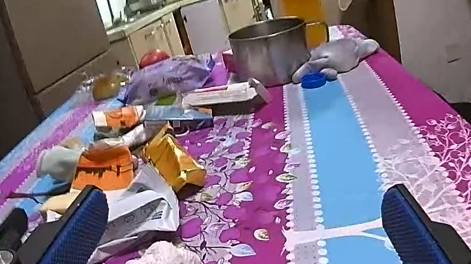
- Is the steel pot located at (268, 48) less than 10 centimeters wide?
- no
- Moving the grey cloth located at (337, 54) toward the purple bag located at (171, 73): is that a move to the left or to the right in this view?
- left
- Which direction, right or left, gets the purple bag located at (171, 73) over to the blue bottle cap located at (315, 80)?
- right
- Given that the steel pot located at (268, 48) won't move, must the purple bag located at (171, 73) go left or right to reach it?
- right
